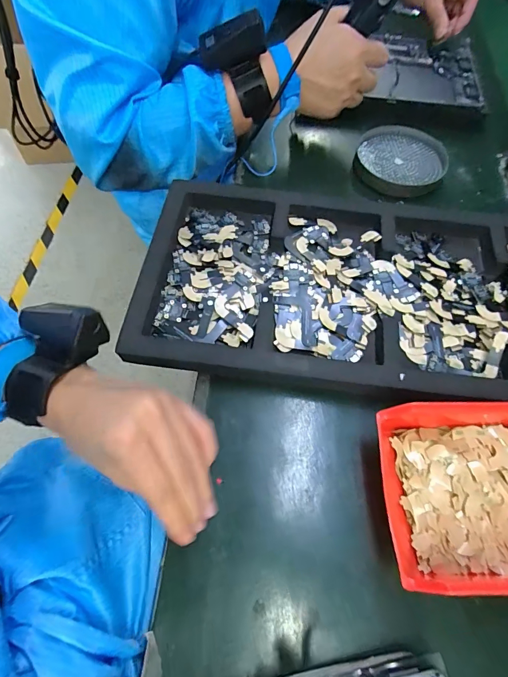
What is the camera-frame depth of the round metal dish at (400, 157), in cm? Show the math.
Edge pixels: (352, 162), (448, 162)
True span parallel to the image plane: about 12.6 cm
Span in the image = 448 - 352 = 96 px
Focal length: about 370 px
Depth = focal length * true span / span in the image = 370 * 12.6 / 96 = 48.6 cm
